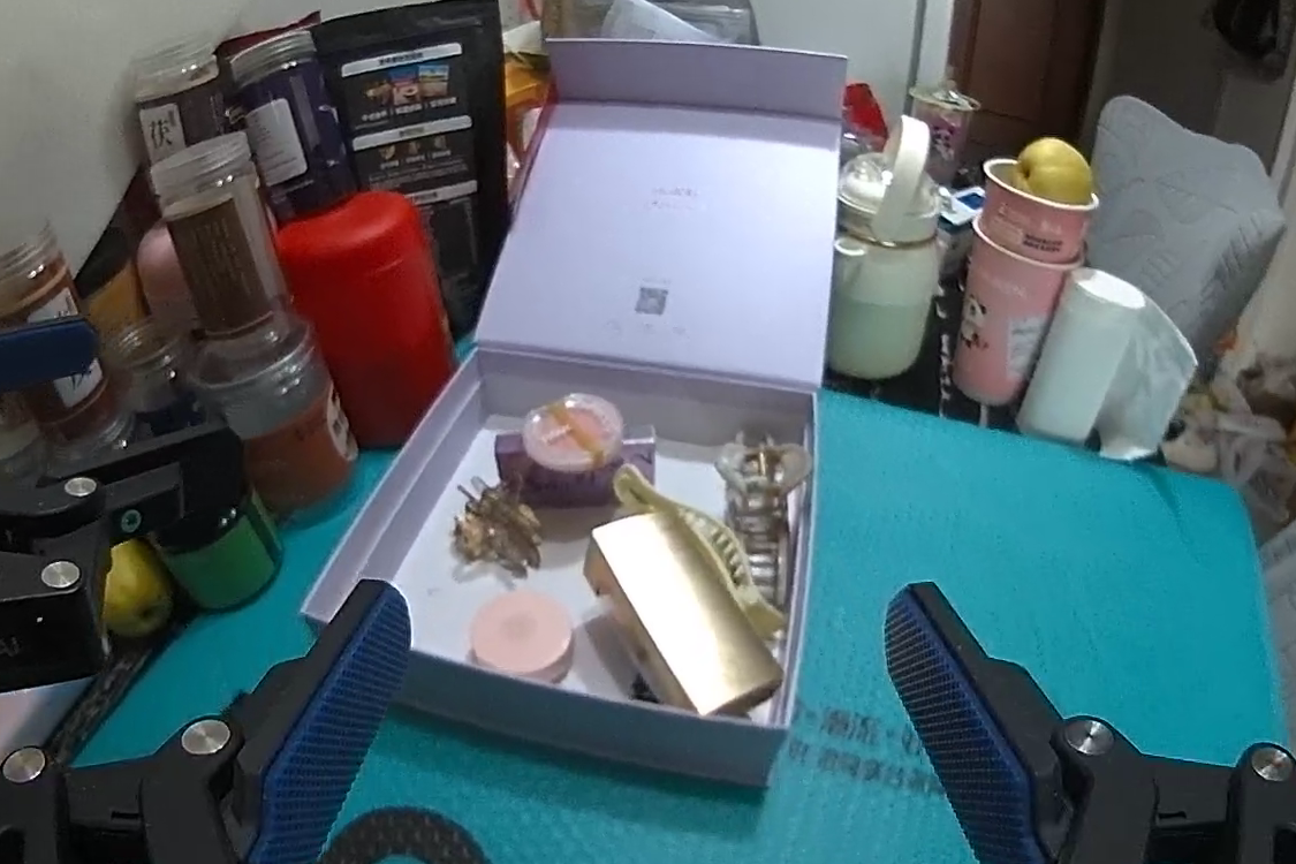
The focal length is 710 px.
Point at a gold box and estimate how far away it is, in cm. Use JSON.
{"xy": [697, 653], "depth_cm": 28.3}
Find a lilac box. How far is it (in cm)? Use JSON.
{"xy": [665, 258], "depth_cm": 46.0}
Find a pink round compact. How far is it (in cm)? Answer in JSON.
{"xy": [518, 633], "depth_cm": 32.2}
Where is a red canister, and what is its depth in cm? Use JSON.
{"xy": [358, 264], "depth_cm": 38.9}
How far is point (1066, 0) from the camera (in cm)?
281.7
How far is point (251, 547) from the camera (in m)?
0.346
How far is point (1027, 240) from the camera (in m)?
0.421
